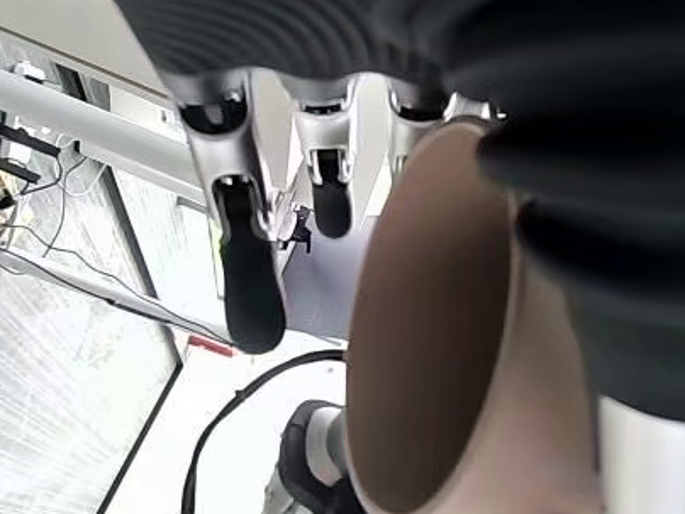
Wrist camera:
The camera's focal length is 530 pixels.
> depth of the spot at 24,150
About 51.0 in
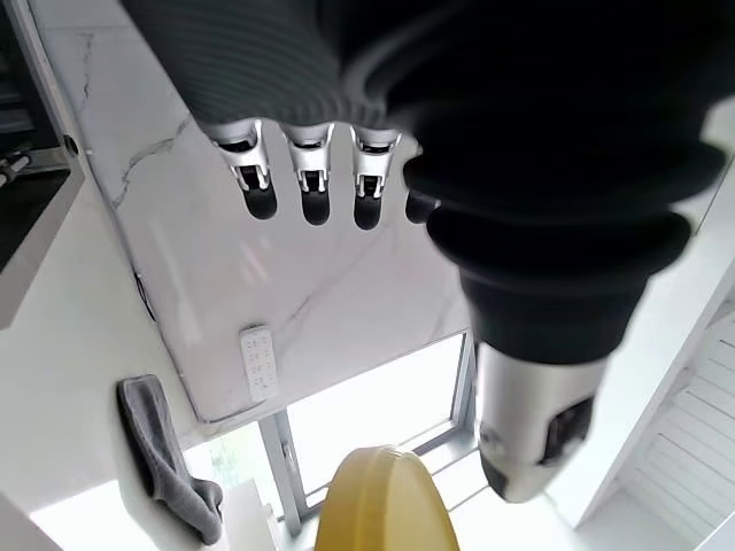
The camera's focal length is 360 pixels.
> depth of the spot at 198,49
About 2.7 in
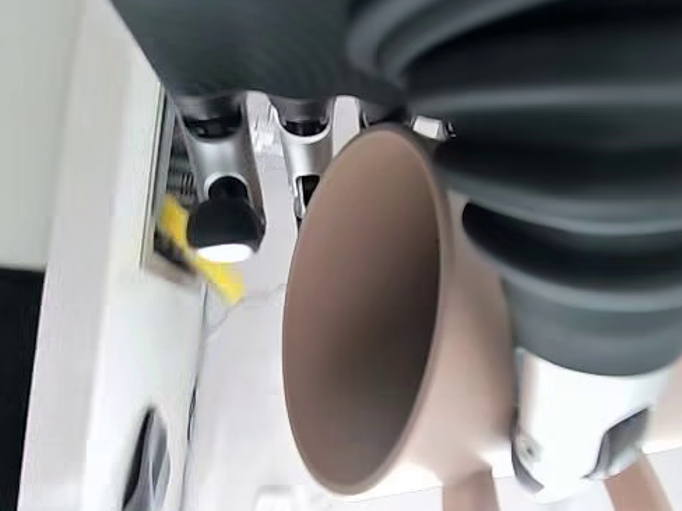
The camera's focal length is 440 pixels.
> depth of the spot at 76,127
About 13.2 in
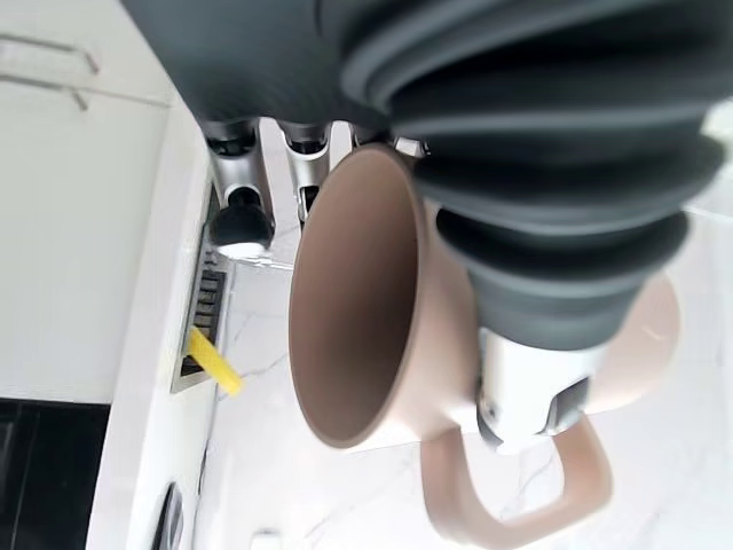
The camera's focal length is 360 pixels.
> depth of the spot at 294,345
About 5.4 in
